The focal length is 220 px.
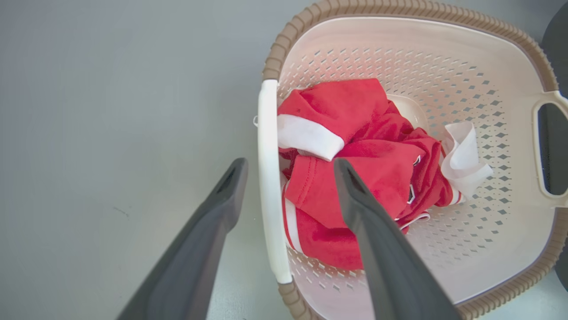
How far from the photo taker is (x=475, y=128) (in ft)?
0.80

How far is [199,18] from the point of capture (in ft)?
0.75

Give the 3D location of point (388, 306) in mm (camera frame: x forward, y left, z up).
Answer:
(54, -27, -40)

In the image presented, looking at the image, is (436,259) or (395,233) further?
(436,259)

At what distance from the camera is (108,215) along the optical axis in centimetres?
20.3

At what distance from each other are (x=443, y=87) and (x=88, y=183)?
0.40 meters

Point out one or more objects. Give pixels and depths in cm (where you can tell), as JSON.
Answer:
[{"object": "laundry basket", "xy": [399, 44]}, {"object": "red jersey", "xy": [377, 169], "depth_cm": 15.6}, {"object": "white cloth", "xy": [464, 155], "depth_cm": 23.6}]

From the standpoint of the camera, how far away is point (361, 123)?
182mm

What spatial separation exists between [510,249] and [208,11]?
1.283 feet

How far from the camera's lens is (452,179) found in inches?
8.83

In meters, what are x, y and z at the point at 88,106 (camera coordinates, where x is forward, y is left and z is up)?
(0.202, 0.190, 0.044)

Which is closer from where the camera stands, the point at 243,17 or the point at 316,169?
the point at 316,169

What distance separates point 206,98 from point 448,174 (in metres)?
0.27

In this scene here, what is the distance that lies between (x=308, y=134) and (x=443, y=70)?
0.645 feet

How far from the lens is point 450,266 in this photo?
0.20 meters

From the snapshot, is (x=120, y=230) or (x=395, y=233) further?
(x=120, y=230)

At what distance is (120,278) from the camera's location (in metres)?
0.20

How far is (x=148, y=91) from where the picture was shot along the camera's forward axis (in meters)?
0.22
